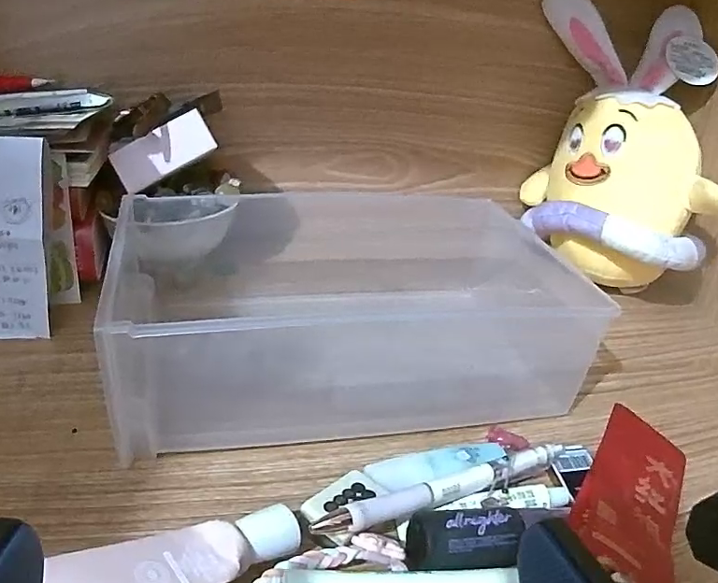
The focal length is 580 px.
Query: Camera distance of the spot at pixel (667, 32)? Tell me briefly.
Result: That's 451 millimeters.
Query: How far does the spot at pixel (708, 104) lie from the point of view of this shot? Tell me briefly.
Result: Around 453 millimeters.
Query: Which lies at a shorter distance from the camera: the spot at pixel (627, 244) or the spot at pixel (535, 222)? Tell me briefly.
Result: It's the spot at pixel (627, 244).
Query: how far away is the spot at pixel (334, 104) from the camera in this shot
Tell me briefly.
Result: 477 millimeters from the camera.
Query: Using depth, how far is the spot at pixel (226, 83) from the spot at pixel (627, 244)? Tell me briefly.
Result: Estimated: 339 millimeters.
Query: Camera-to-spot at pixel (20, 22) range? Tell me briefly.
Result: Close to 362 millimeters.
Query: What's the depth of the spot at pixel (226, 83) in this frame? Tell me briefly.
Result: It's 442 millimeters away.
